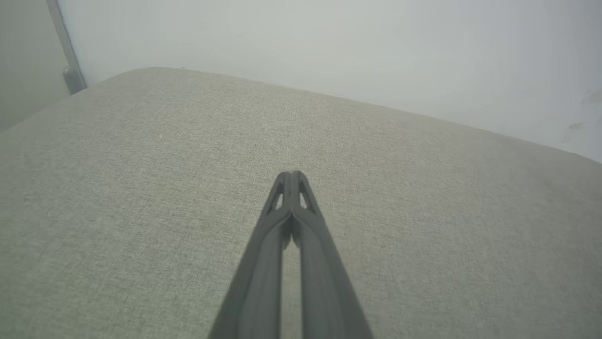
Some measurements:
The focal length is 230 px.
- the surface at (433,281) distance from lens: 19cm
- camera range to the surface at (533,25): 49cm
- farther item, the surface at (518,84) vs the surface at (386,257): the surface at (518,84)
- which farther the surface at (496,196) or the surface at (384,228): the surface at (496,196)
